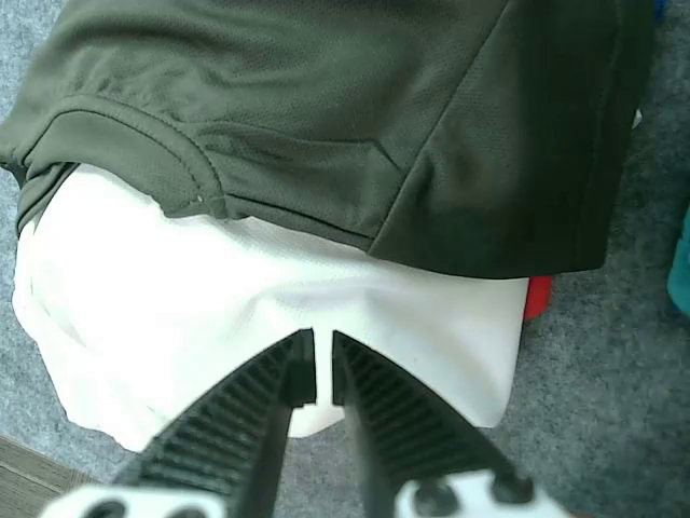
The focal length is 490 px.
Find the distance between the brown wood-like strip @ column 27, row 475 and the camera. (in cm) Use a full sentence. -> Measured from the camera, the brown wood-like strip @ column 27, row 475 is 111.5 cm away.
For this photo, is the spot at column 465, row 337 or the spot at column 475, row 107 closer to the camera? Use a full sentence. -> The spot at column 465, row 337 and the spot at column 475, row 107 differ in depth, and the closer of them is the spot at column 475, row 107.
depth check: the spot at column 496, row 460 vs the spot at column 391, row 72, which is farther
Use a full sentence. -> Given the spot at column 496, row 460 and the spot at column 391, row 72, the farther one from the lens is the spot at column 391, row 72.
